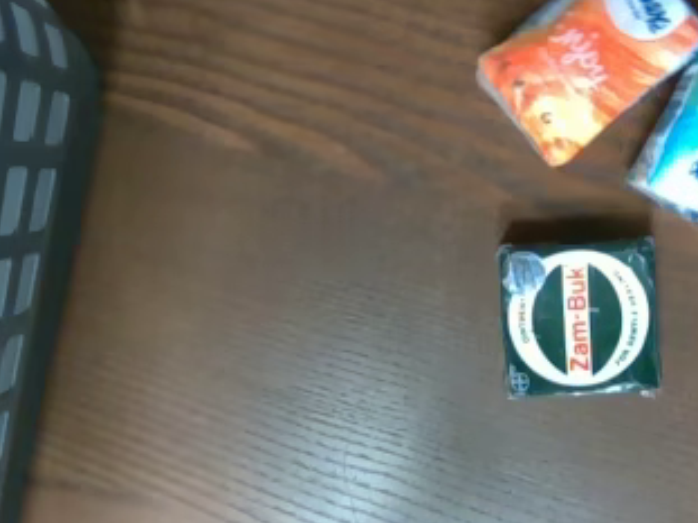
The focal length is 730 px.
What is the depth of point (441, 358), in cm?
33.2
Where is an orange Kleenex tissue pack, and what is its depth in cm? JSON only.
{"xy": [616, 34], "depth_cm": 27.0}
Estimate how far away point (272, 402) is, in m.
0.350
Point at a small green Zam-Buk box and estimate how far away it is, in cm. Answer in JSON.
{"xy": [580, 290], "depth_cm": 29.2}
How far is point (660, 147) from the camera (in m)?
0.279
